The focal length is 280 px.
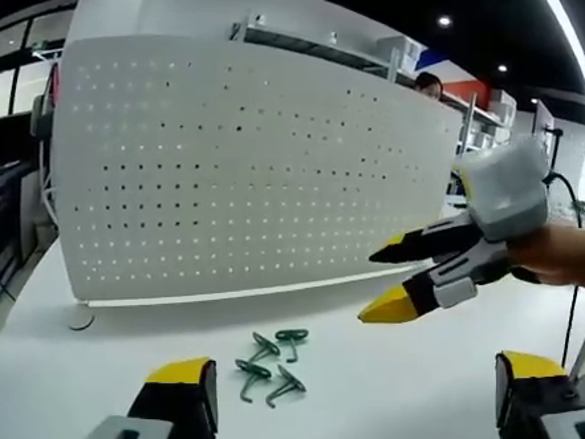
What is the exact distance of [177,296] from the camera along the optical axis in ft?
1.31

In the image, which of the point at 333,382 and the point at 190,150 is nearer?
the point at 333,382

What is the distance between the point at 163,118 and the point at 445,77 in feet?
14.37

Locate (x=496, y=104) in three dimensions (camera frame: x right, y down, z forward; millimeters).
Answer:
(3372, -2074, 3569)

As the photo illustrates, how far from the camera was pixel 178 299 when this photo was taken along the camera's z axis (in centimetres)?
40.3

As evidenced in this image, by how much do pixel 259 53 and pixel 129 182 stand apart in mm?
235

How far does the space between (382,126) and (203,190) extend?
0.983 feet

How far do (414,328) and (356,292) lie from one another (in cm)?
12.9

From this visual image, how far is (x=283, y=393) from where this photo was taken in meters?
0.27

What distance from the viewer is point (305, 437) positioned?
0.704ft

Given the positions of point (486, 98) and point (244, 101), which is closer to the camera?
point (244, 101)

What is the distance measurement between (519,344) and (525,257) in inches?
12.17

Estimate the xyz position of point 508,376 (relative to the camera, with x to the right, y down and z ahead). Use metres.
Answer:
(0.073, 0.056, 0.065)

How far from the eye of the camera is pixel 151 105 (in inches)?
11.87

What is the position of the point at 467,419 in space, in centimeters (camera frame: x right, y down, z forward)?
(18.6, 23.2, 21.2)

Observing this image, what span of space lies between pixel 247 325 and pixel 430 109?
491 millimetres

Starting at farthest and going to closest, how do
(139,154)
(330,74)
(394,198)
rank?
1. (394,198)
2. (330,74)
3. (139,154)

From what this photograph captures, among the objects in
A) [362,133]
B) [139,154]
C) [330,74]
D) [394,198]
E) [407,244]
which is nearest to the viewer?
[407,244]

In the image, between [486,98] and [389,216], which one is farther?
[486,98]

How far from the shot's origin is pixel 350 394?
269mm

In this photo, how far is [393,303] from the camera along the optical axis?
20.0cm

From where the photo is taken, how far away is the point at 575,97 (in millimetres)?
2646

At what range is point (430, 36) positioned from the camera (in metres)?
2.97
